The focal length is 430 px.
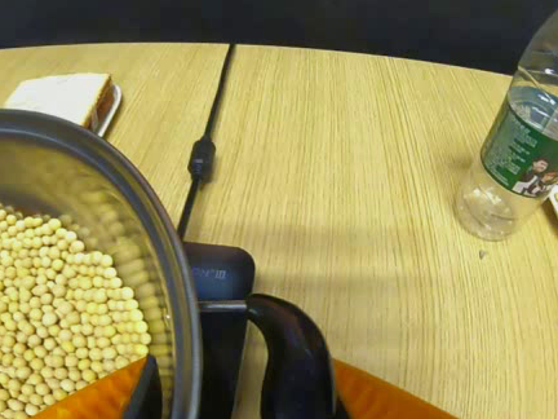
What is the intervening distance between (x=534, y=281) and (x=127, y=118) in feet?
1.246

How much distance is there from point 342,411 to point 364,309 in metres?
0.149

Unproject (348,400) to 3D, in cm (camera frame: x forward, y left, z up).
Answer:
(11.2, -2.2, -6.2)

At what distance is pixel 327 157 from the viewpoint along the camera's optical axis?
1.133 ft

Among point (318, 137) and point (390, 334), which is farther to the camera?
point (318, 137)

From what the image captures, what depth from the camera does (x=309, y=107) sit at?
393 mm

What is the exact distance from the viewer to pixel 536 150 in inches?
8.55

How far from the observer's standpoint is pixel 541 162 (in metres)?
0.220

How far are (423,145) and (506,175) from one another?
0.419ft

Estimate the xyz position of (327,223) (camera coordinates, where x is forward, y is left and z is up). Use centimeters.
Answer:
(29.9, -3.5, -1.0)

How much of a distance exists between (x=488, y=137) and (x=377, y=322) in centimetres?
15.3

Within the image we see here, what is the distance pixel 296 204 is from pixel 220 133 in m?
0.107

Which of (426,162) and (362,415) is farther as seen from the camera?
(426,162)

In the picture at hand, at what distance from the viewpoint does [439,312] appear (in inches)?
9.94

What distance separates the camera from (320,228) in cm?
29.6

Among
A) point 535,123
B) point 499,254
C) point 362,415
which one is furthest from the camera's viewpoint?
point 499,254

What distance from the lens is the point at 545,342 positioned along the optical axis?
9.26 inches

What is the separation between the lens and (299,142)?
0.356m

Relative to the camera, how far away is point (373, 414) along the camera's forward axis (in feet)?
0.336

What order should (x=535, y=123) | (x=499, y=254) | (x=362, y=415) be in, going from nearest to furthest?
(x=362, y=415) → (x=535, y=123) → (x=499, y=254)

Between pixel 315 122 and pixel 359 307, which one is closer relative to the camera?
pixel 359 307

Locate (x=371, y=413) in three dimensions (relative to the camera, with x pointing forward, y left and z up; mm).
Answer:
(103, -28, -63)

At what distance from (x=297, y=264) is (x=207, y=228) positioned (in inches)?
2.71
